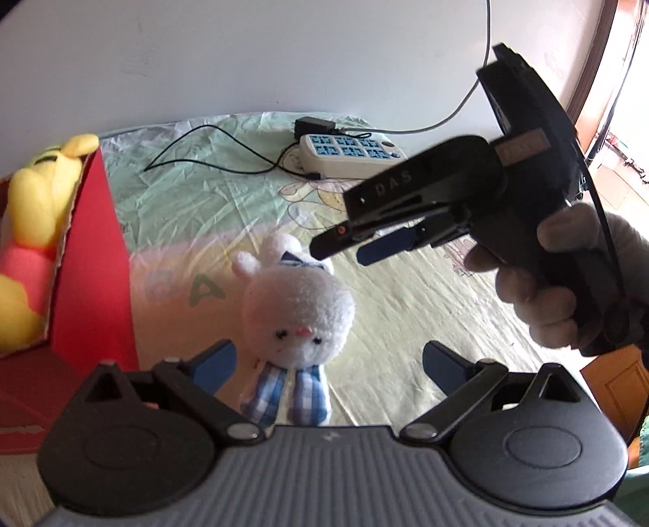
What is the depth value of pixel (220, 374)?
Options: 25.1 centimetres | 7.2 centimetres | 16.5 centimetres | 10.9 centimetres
10.9 centimetres
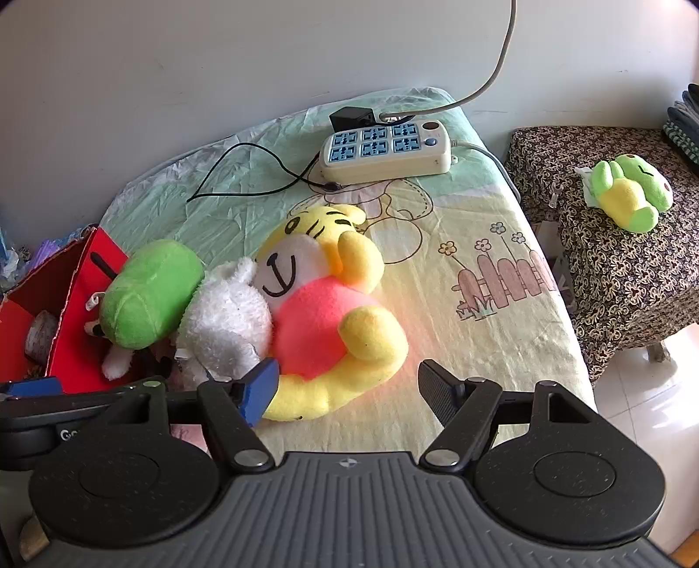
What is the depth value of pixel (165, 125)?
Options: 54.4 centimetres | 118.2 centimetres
54.4 centimetres
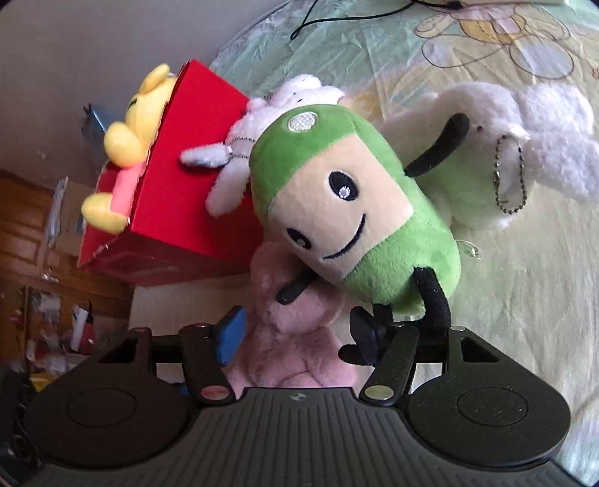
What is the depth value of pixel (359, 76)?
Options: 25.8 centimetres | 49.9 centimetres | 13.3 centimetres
25.8 centimetres
